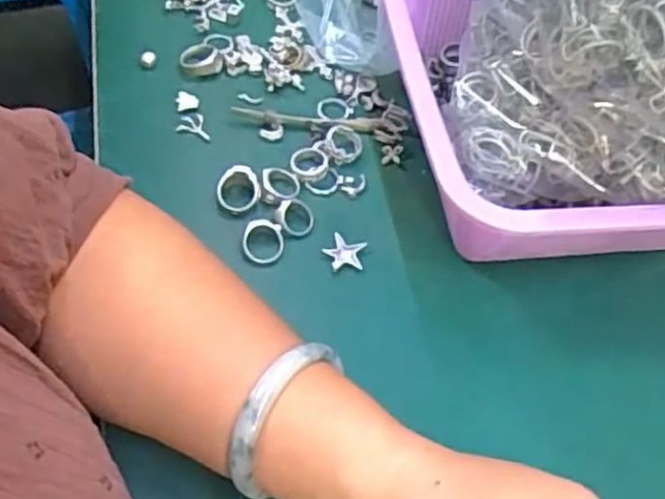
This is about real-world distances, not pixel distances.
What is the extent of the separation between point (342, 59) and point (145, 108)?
13.5 cm

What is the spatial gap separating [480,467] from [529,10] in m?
0.23

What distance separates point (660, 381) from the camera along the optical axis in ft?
1.28

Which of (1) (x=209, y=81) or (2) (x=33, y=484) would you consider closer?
(2) (x=33, y=484)

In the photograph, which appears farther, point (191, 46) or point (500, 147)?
point (191, 46)

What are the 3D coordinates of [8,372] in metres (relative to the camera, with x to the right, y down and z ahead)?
(-0.109, 0.041, 0.242)

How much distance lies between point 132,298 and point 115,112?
19.0 cm

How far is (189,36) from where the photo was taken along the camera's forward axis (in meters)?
0.49

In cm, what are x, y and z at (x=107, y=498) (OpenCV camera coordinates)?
(-7.7, 8.5, 24.7)

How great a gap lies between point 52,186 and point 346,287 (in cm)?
17.3

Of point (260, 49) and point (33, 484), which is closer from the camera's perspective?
point (33, 484)

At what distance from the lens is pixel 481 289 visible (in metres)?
0.41

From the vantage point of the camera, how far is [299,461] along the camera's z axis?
0.27 meters

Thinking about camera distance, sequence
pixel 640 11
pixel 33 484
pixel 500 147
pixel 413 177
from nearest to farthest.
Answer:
1. pixel 33 484
2. pixel 640 11
3. pixel 500 147
4. pixel 413 177

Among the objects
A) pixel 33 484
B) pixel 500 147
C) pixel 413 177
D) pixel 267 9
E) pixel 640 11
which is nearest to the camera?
pixel 33 484

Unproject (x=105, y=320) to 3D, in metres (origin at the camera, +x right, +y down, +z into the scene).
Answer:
(-0.094, 0.029, 0.298)

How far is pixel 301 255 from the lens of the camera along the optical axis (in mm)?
411

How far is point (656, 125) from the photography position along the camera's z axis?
1.086 ft

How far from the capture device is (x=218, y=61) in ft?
1.55

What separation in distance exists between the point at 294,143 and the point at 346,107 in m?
0.05

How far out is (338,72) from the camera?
1.602 feet

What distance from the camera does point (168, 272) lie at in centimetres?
30.8

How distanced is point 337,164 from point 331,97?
0.193 feet
